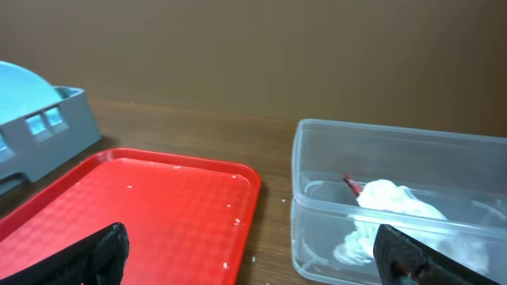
Operator: In order to align with the red tray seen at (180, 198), should the arm translate left or right?
[a] left [b] right
Robot: [a] left
Operator: What's the forward offset of the red tray from the fingertips along the tool axis?
[a] 5 in [b] 9 in
Robot: [b] 9 in
